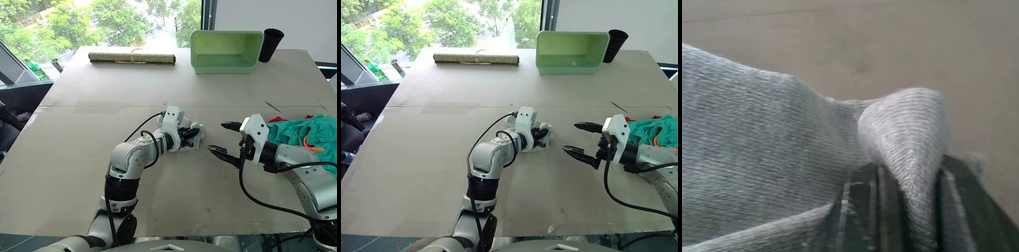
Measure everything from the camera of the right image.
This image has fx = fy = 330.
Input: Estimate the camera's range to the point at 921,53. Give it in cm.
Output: 15.8 centimeters
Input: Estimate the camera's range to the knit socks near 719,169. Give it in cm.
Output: 8.6 centimeters
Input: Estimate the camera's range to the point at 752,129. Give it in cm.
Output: 9.3 centimeters
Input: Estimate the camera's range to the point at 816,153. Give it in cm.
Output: 9.4 centimeters
